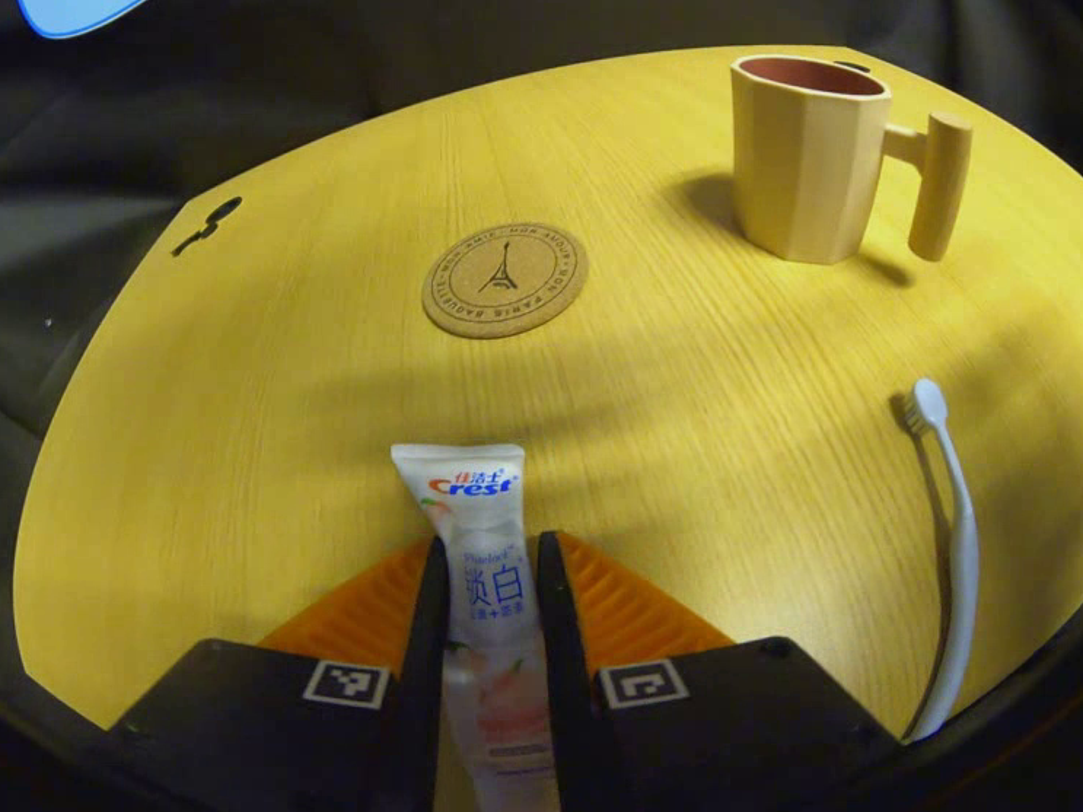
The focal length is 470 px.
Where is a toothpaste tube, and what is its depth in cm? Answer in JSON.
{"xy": [461, 478], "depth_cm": 14.1}
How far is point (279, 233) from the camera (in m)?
0.373
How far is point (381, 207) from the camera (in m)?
0.349
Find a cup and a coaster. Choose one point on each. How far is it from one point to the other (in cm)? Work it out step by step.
Cup: pixel (811, 107), depth ≈ 13.2 cm
Coaster: pixel (506, 279), depth ≈ 24.8 cm
Gap across the image ≈ 13.9 cm
Depth gap = 24.8 - 13.2 = 11.6 cm
Straight-line distance = √(gap across the image² + depth gap²) = √(13.9² + 11.6²) = 18.1 cm
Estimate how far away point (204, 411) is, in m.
0.244
